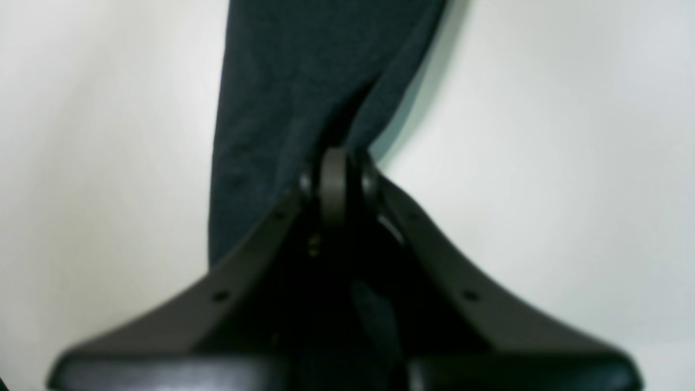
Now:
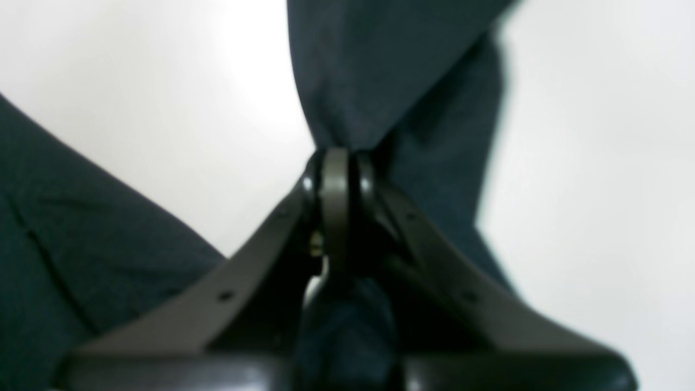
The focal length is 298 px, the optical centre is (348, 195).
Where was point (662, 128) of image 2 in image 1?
[537, 286]
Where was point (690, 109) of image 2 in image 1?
[576, 258]
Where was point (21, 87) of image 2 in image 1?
out of view
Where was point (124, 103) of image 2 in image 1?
out of view
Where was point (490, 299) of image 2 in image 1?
on the gripper
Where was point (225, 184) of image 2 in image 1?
[15, 366]
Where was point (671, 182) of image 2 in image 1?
hidden
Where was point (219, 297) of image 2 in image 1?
on the gripper
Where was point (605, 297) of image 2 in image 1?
out of view
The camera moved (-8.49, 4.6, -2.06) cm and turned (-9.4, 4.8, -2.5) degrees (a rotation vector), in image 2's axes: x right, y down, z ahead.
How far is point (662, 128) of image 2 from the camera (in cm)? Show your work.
Same point in image 1: (537, 286)
Lens distortion: small
Corrected for the turn = (537, 286) rotated by (9.4, -4.8, 2.5) degrees = (495, 239)
Parallax in x = 495 - 662 = -167 px
Pixels from centre = 495 - 348 = 147 px
Depth = (focal length * move right - pixels from centre * move ahead) / parallax = (298 * (-8.49) - 147 * (-2.06)) / (-167) = (-2530.02 - (-302.82)) / (-167) = -2227.2 / (-167) = 13.3 cm
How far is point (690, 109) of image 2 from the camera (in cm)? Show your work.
Same point in image 1: (576, 258)
Lens distortion: too large to triangulate
Depth by eye: about 13.0 cm
